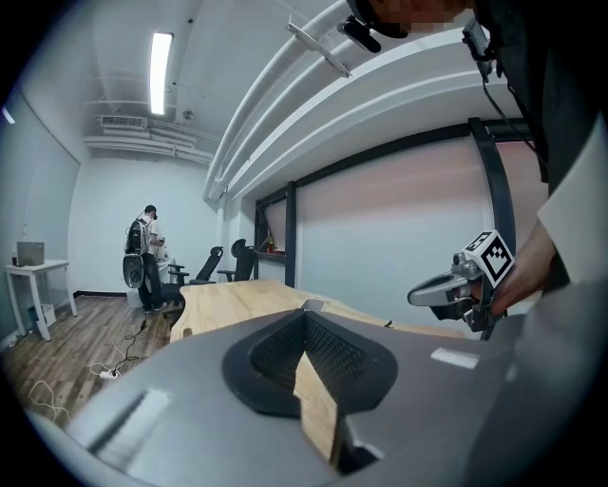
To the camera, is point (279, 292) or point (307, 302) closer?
point (307, 302)

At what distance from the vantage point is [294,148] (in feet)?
3.806

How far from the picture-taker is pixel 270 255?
6.502 feet

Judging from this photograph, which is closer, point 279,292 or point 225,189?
point 279,292

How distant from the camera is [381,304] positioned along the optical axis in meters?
0.931

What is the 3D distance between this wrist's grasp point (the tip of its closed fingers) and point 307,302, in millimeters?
541

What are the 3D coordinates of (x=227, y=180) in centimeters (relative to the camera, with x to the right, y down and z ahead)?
(-114.1, -92.6, 194.3)

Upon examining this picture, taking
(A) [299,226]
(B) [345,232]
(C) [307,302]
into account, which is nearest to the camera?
(C) [307,302]

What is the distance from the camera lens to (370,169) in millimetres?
1018

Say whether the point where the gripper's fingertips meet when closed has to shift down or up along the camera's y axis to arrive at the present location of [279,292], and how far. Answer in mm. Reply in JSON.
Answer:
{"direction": "down", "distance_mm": 304}

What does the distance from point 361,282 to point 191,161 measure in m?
3.798

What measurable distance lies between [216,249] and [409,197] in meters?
2.412

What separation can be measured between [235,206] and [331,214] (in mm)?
1912

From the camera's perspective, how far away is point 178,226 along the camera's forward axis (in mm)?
2311

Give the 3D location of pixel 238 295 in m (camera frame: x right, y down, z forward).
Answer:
(-0.407, 0.348, 0.842)

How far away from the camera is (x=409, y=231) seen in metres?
0.810

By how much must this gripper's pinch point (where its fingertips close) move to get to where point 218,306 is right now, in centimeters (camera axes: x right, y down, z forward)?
(-44.9, 29.0, 53.7)

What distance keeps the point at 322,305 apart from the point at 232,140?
1.549 metres

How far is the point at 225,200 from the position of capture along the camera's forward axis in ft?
8.775

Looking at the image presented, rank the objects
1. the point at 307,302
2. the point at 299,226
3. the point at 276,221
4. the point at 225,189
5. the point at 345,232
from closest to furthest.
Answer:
the point at 307,302 → the point at 345,232 → the point at 299,226 → the point at 276,221 → the point at 225,189

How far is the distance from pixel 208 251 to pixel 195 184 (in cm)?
148.7

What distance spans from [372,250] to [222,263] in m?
2.668

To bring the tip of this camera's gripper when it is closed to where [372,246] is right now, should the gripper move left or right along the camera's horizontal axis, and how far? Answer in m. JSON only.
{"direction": "right", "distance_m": 0.517}

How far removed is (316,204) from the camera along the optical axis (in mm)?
1456

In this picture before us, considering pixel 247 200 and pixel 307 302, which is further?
pixel 247 200

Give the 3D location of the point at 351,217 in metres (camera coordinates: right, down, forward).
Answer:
(0.411, -0.198, 1.152)

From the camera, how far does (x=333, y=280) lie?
1271 millimetres
